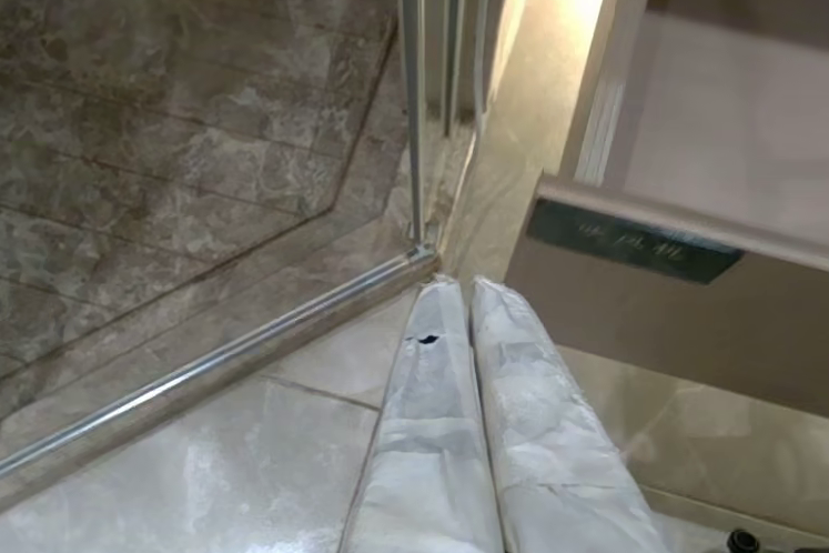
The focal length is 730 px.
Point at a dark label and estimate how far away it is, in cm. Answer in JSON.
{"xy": [685, 257], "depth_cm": 33.2}
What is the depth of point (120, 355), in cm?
72.8
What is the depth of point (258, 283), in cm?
73.5
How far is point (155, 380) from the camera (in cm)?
70.8
